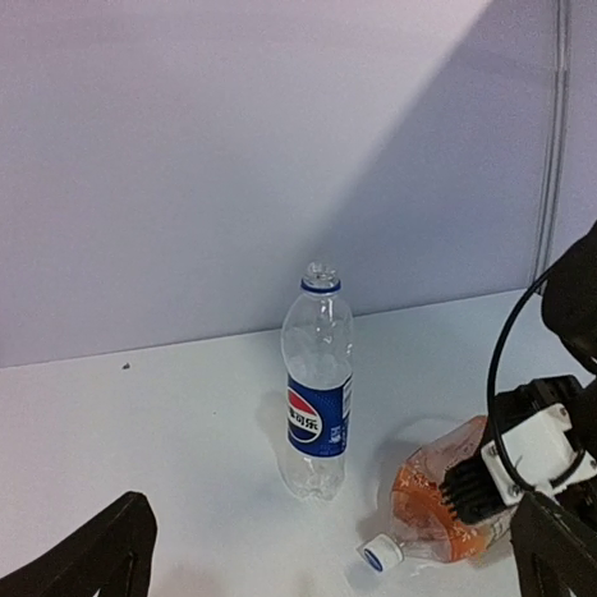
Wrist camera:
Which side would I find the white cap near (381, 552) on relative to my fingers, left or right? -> right
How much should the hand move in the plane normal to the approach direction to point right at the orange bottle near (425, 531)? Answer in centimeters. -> right 8.2 cm; down 24.4 cm
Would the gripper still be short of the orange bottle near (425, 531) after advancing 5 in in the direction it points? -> yes
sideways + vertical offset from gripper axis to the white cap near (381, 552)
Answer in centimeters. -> right 4.0 cm; down 23.6 cm
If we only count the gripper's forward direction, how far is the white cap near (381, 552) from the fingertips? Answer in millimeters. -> 139 mm
